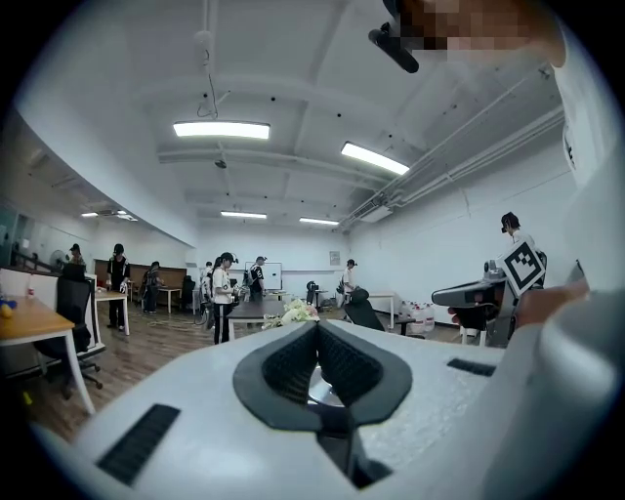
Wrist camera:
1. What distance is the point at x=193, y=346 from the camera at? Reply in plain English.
6.0 ft, roughly.
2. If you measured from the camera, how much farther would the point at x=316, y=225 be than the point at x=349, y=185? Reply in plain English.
It's 6.3 ft deeper.
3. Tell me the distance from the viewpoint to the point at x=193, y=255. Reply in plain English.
14.0 ft from the camera.
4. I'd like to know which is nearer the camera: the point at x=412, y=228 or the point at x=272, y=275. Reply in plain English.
It's the point at x=412, y=228.
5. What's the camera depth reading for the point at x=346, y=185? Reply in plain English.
Estimated at 12.2 ft.
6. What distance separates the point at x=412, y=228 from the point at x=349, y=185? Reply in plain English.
Somewhere around 6.7 ft.
